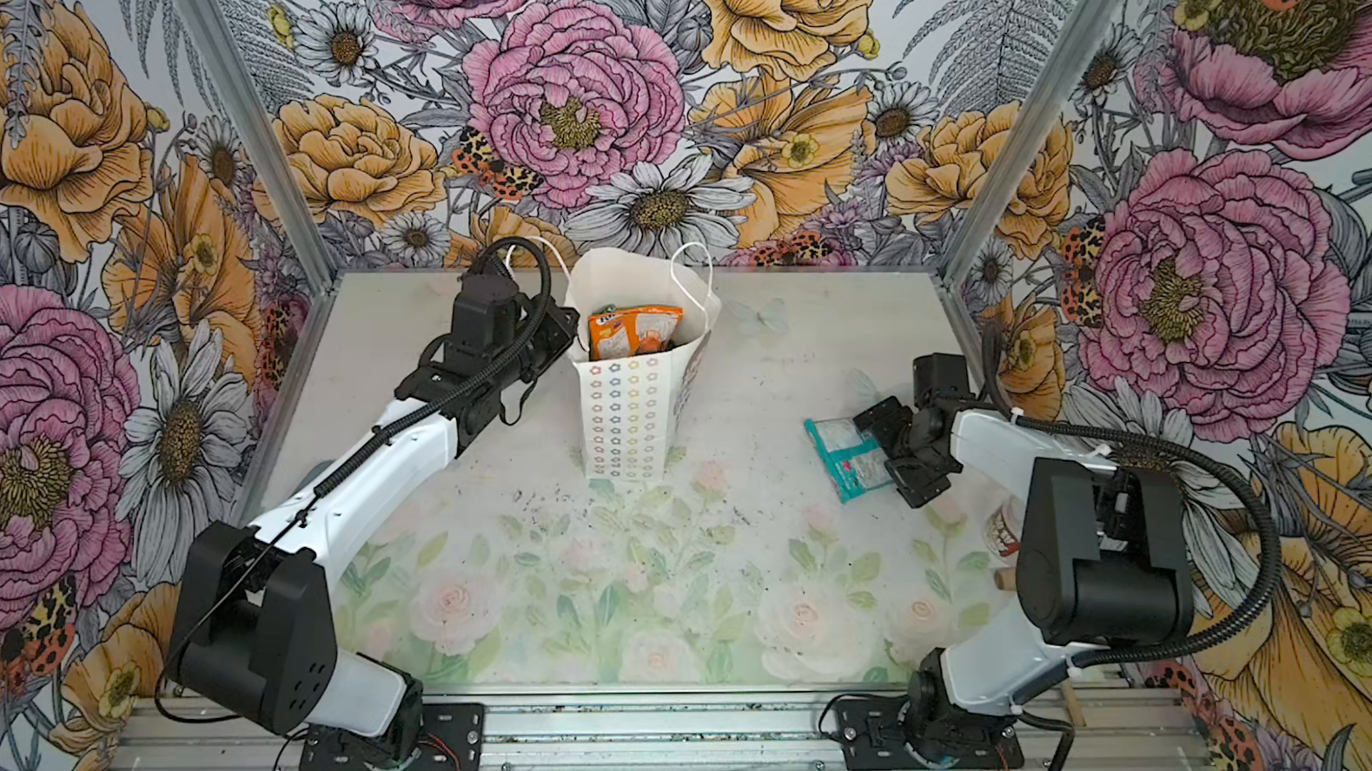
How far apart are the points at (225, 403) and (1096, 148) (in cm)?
129.3
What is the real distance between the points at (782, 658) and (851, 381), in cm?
45.9
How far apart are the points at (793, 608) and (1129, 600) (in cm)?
43.9
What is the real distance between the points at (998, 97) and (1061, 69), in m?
0.09
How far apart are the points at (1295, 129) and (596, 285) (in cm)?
76.9
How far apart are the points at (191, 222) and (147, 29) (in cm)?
23.8
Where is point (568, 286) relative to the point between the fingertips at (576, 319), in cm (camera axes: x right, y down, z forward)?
-1.0, -4.3, 0.5
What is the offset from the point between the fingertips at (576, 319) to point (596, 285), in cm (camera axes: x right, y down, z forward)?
2.3, -5.1, 10.1
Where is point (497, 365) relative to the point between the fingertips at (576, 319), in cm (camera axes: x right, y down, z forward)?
-5.9, 4.7, -24.2
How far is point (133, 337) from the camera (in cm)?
78.0
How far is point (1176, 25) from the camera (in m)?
0.79
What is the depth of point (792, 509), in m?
0.94
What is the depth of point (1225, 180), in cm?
72.5
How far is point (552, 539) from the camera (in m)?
0.91
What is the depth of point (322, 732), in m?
0.76
